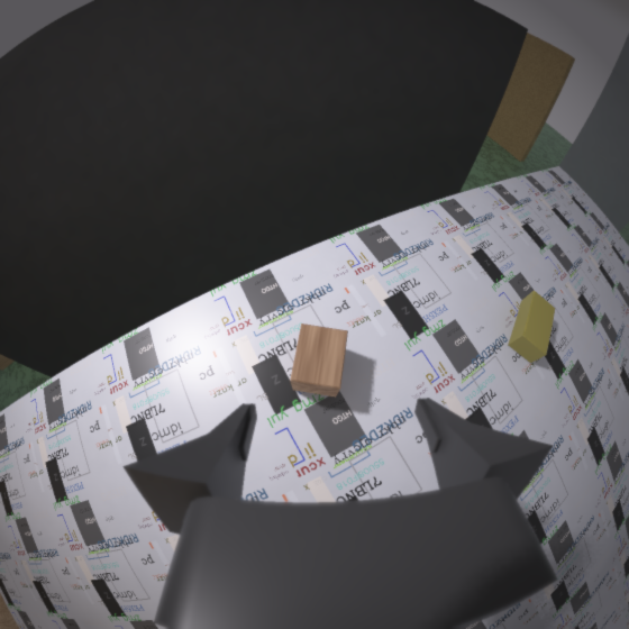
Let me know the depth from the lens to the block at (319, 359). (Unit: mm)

~232 millimeters

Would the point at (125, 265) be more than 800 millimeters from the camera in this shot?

No

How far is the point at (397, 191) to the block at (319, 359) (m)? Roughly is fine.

~0.74 meters

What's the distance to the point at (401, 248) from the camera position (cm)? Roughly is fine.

~34 centimeters

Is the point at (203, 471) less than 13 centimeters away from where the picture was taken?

Yes

